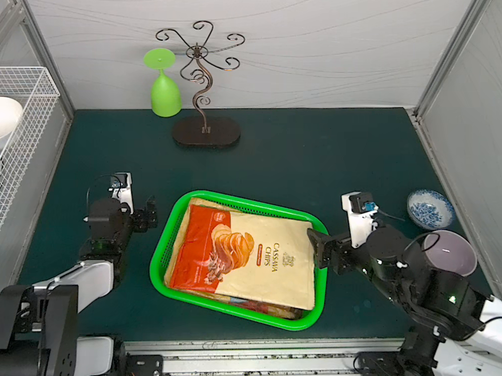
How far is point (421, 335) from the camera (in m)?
0.679
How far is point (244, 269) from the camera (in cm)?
77.3
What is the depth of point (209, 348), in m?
0.808
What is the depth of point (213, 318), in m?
0.753
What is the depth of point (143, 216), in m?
0.826
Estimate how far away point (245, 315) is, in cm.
73.9
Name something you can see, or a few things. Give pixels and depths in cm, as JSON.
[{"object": "brown Kettle chips bag", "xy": [272, 310], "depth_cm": 78.6}, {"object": "green plastic wine glass", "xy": [165, 105], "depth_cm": 98.7}, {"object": "small blue patterned bowl", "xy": [431, 209], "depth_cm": 99.3}, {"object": "dark metal ornament stand", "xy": [190, 132], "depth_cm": 117.1}]
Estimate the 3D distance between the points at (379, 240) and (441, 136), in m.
0.759
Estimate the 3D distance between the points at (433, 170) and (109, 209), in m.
0.932
